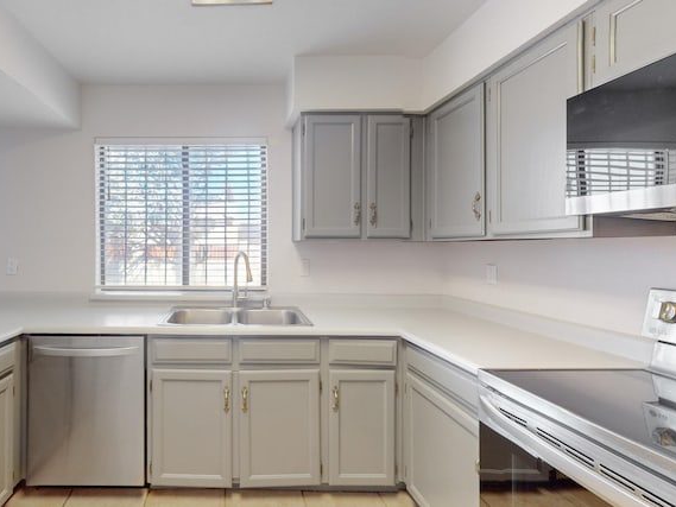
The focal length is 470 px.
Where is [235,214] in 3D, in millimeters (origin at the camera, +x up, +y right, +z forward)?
(258, -673, 3062)

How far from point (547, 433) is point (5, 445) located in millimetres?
2229

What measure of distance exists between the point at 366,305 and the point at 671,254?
5.72 feet

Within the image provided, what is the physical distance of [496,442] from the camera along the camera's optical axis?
142cm

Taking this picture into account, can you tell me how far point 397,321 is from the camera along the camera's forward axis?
246cm

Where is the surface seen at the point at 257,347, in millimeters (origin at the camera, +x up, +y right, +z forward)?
(-451, -390, 2243)

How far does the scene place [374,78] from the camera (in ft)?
8.54

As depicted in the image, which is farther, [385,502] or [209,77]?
[209,77]

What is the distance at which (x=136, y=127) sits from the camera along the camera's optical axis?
2979 millimetres

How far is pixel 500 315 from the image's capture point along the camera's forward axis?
2354 mm

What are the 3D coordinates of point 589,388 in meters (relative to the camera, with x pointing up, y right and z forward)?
(-0.37, 0.69, 1.30)

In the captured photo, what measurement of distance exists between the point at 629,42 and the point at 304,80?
1659 mm

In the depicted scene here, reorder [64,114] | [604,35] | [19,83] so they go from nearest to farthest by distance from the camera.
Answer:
[604,35], [19,83], [64,114]

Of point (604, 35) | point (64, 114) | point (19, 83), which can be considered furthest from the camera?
point (64, 114)

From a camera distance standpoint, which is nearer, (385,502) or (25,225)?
(385,502)

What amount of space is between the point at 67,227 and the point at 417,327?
7.53 ft

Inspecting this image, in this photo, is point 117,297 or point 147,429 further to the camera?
point 117,297

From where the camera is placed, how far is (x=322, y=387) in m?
2.27

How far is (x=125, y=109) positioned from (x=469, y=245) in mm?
2315

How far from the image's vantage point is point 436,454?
6.19 ft

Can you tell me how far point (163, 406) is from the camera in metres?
2.24

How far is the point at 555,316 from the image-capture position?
2011mm

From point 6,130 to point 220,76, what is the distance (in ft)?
4.65
